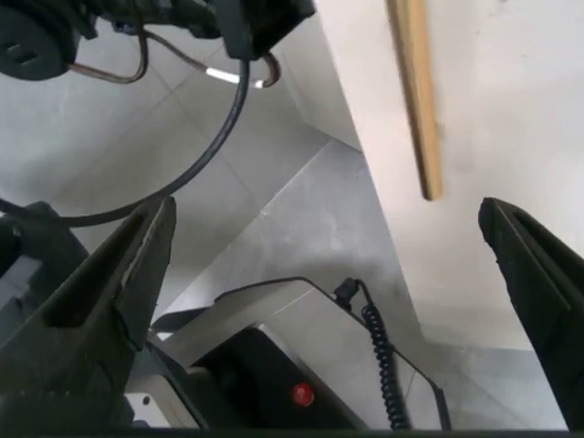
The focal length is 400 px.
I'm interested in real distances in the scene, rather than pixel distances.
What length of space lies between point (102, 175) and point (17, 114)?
0.159m

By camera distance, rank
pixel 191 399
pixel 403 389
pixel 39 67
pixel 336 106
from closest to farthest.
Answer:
pixel 39 67
pixel 191 399
pixel 403 389
pixel 336 106

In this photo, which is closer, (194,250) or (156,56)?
(156,56)

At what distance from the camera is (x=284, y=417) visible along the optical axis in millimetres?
595

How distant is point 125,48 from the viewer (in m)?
0.611

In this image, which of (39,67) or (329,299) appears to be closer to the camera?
(39,67)

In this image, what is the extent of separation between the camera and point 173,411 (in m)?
0.400

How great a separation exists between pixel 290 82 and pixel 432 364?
62.0cm

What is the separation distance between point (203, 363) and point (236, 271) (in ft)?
1.070

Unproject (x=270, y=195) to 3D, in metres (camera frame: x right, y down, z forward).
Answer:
(-0.051, -0.060, 0.990)

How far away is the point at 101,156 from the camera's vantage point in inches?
26.71

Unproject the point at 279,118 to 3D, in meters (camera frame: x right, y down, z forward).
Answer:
(-0.027, -0.223, 0.880)

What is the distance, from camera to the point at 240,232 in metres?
0.990

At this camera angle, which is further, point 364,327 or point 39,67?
point 364,327

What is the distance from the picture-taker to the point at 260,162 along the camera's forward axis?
914mm

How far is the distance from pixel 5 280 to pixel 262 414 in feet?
1.333

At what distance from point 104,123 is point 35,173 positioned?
0.427ft

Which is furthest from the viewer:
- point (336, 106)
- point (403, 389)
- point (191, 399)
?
point (336, 106)

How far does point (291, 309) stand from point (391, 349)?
0.560 feet

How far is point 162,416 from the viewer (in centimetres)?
39.4

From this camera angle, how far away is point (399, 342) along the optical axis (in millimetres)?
719

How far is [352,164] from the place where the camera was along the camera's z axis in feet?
3.130

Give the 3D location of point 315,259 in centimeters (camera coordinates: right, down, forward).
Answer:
(5.4, 8.9, 87.3)
